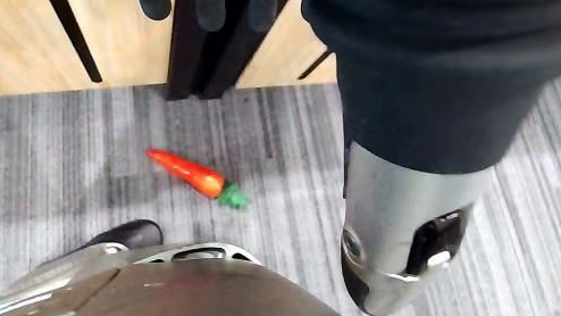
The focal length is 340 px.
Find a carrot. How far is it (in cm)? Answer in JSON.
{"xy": [201, 177], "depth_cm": 63.6}
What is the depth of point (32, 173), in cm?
58.9
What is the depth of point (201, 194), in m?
0.639
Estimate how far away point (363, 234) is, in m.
0.113
